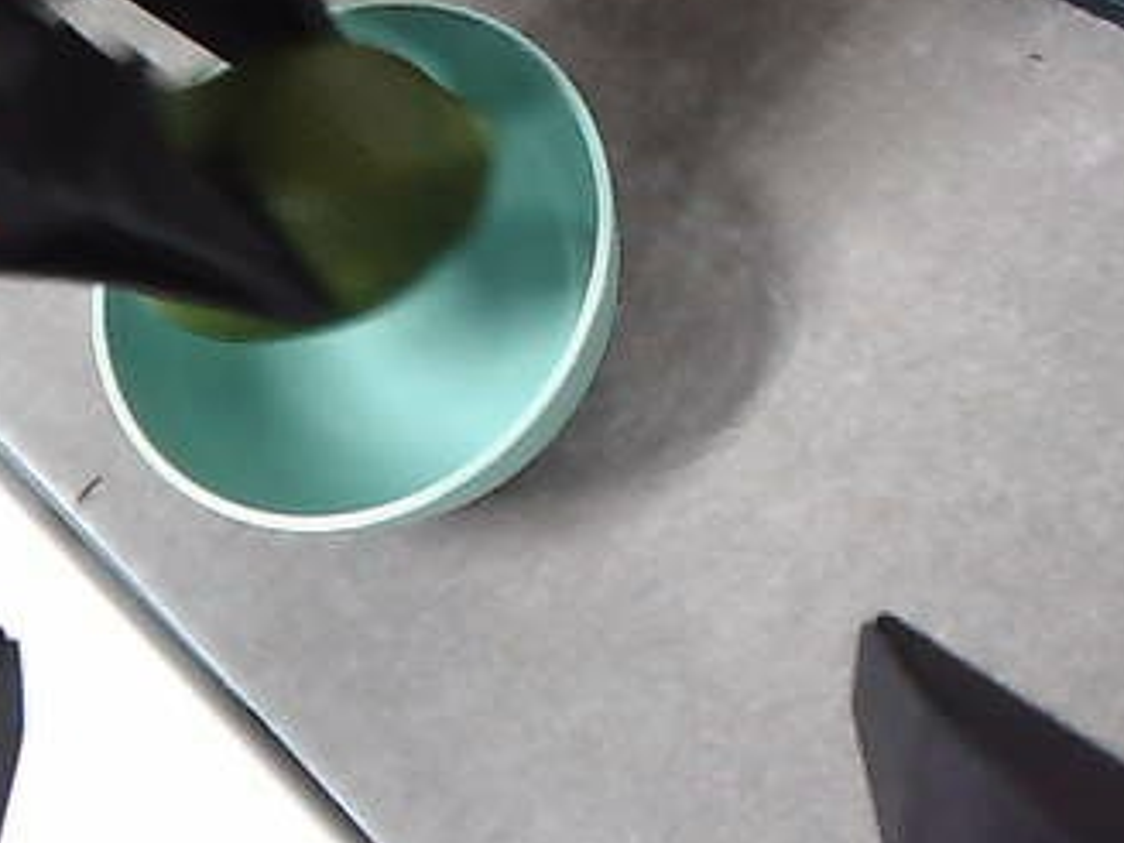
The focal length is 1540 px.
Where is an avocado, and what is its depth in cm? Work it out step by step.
Location: (334, 169)
Opposite edges: (255, 60), (442, 251)
Size in the image = sqrt((442 - 255)^2 + (251 - 60)^2) = 267 px
Actual size ≈ 4.9 cm
Depth = focal length * actual size / size in the image = 1540 * 4.9 / 267 = 28.3 cm
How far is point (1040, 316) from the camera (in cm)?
32.4
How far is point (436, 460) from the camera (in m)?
0.352
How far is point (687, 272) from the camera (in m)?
0.356
